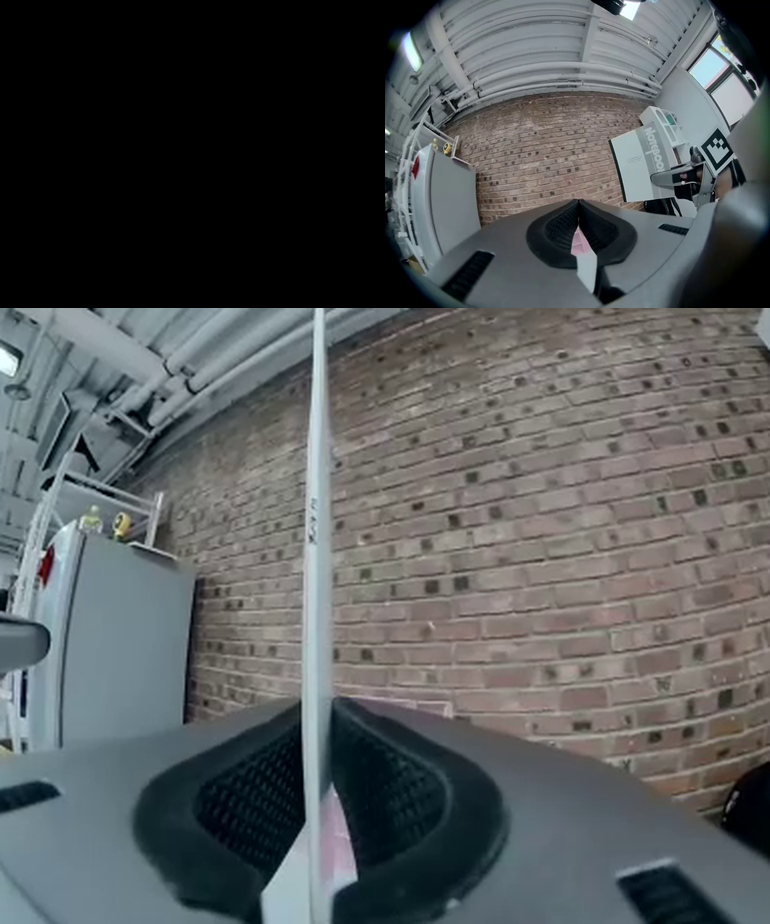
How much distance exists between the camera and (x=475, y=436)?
805mm

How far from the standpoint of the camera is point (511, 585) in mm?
759

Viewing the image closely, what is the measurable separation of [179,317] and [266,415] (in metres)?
0.924

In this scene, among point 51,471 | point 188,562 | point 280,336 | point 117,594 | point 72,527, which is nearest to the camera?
point 72,527

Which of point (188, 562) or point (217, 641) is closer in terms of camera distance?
point (217, 641)

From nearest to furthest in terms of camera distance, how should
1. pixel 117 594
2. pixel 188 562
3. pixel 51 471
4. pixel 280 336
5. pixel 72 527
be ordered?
pixel 72 527 → pixel 117 594 → pixel 280 336 → pixel 188 562 → pixel 51 471

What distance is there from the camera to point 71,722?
2.251 ft

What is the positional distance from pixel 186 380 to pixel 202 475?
0.567 meters

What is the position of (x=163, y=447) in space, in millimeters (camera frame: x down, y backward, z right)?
(-1218, -1662, -1653)

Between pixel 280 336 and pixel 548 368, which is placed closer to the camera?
pixel 548 368

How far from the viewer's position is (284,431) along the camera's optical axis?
3.702 ft

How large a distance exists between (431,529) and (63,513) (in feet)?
6.667

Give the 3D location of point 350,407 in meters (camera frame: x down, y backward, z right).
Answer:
(-0.804, -0.993, -0.110)

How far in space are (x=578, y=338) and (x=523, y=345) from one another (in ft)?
0.609

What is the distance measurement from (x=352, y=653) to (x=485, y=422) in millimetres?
803

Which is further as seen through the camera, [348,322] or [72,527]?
[348,322]

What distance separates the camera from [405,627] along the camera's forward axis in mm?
859

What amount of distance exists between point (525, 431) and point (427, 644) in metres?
0.663

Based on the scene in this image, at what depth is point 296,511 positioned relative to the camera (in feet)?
3.437

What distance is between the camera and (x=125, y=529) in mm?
910

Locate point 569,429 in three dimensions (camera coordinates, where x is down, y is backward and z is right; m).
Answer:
(-0.483, -0.700, 0.540)

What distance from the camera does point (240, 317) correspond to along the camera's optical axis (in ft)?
2.659

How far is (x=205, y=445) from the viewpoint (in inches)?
55.05
